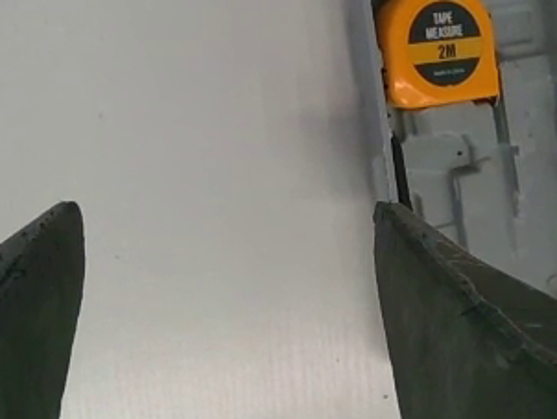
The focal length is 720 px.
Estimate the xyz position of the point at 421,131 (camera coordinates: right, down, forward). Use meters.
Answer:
(0.069, -0.038, 0.351)

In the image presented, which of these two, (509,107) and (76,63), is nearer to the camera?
(76,63)

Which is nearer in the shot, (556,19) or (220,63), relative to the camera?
(220,63)

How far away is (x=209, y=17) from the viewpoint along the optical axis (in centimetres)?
32.3

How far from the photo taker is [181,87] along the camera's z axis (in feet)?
1.058

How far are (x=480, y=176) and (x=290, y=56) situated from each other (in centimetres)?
11.3

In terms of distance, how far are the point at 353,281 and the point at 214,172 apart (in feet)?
0.295

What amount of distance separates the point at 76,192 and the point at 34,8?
8.2 centimetres

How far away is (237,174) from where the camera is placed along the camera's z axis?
13.24 inches

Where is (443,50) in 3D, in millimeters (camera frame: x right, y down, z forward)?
(78, -75, 337)

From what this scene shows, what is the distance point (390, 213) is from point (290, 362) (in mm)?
228

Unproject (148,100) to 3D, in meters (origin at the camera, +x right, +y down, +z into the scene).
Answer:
(-0.059, -0.049, 0.318)

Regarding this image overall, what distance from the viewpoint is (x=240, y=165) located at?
33.7 cm

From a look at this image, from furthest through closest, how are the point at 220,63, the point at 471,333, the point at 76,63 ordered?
the point at 220,63, the point at 76,63, the point at 471,333

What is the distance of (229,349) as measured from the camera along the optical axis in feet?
1.130

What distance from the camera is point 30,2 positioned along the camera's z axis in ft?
0.968

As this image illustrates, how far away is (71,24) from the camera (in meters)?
0.302

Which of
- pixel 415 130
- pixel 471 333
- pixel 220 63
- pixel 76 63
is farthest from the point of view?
pixel 415 130

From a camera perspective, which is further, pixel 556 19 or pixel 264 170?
pixel 556 19

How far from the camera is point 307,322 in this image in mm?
357

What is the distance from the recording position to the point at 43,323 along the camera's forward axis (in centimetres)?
11.8

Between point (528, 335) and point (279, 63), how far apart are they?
0.883 feet

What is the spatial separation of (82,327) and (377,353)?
147mm
